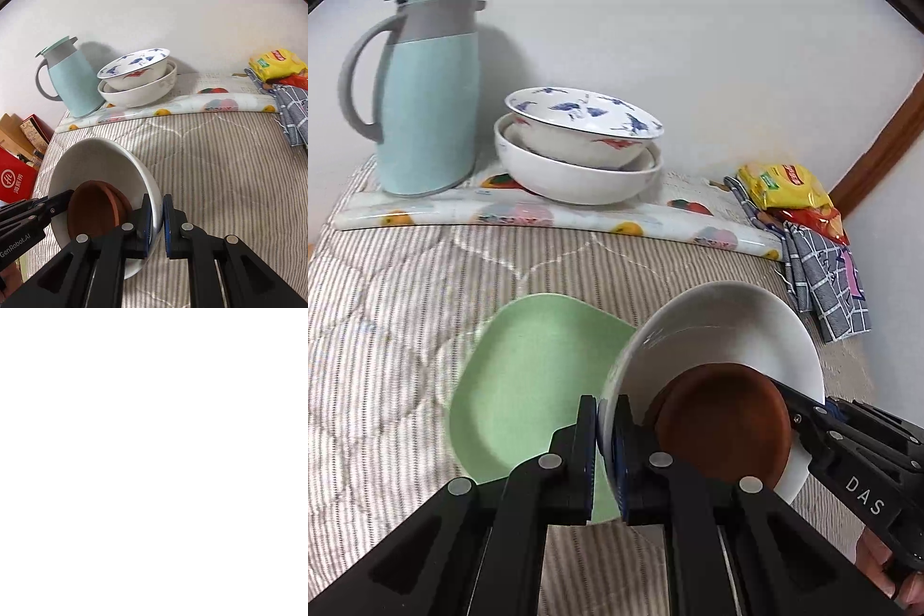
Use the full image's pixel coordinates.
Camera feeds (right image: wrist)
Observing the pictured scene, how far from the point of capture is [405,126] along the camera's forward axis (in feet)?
0.60

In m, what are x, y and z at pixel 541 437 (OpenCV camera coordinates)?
(-0.050, 0.088, 0.180)

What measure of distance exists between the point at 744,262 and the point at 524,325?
12.69 inches

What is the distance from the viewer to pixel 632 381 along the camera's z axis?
0.13 metres

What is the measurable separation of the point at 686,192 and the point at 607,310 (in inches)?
10.75

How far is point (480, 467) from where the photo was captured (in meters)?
0.15

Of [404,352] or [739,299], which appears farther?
[404,352]

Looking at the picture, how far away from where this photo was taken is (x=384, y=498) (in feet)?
0.40

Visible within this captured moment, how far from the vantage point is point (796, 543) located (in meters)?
0.04

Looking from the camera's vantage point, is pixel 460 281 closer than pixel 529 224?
Yes

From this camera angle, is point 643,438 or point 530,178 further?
point 530,178

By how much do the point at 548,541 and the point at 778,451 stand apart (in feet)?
0.53

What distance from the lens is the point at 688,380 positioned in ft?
0.39

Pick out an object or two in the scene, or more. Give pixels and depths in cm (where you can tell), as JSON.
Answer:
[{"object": "blue jug", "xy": [427, 109], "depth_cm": 18.2}, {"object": "larger white bowl", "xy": [579, 180], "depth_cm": 24.6}, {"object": "fruit-printed cloth", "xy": [560, 218], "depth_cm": 28.2}, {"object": "blue-patterned bowl", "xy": [583, 123]}, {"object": "pale green plate", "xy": [531, 379], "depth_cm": 19.5}]

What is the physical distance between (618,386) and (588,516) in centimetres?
4.7

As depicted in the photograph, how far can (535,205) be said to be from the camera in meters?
0.28

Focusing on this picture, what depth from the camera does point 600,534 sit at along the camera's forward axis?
166 millimetres

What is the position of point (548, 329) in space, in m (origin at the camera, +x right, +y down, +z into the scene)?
(-0.049, 0.016, 0.208)
